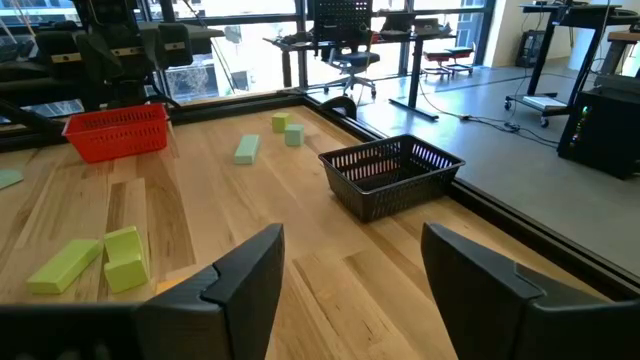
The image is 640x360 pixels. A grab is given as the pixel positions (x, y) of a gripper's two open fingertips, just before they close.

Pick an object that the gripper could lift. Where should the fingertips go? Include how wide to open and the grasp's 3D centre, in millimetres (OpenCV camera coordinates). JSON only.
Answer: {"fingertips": [[100, 272], [158, 254]], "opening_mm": 53, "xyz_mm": [-196, 81, 320]}

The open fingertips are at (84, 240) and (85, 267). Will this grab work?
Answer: No

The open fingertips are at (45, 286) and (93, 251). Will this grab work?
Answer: No

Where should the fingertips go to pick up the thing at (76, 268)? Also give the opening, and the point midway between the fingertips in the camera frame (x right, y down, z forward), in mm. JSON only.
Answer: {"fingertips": [[42, 303], [102, 240]], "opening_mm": 85, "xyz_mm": [-252, 87, 321]}

